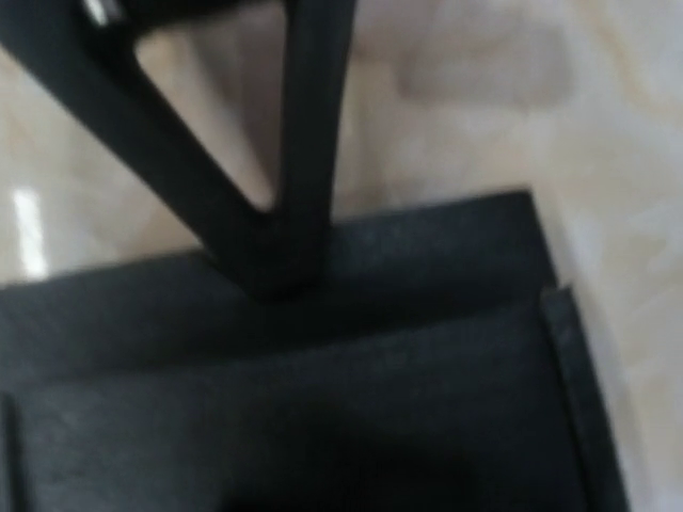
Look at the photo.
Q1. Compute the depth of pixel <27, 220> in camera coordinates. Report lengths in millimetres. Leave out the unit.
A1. 146

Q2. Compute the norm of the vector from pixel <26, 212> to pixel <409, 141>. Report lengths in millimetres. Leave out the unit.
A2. 114

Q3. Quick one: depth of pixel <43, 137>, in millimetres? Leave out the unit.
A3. 153

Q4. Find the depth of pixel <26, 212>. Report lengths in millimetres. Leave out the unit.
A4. 147

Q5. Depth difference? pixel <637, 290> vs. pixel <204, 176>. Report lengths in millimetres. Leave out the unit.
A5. 43

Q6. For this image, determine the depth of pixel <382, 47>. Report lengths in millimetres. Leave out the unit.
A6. 160

